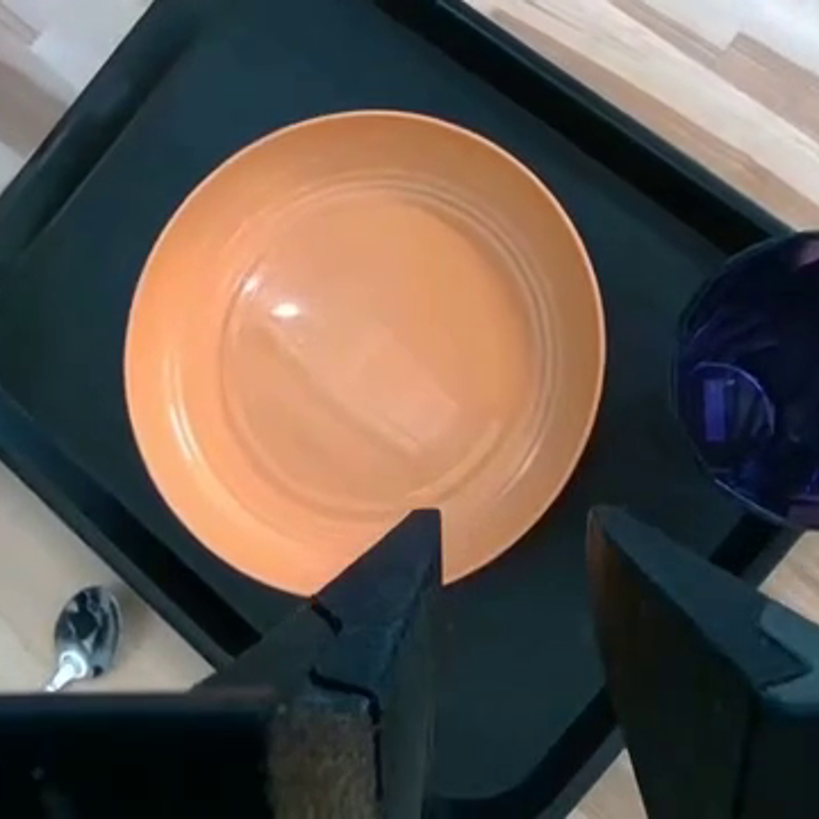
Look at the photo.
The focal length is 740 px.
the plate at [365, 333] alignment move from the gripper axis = left 59 mm and down 46 mm
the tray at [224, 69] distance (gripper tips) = 420 mm
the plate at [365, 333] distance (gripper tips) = 307 mm
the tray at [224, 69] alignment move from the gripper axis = left 147 mm and up 93 mm
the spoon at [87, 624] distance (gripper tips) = 373 mm
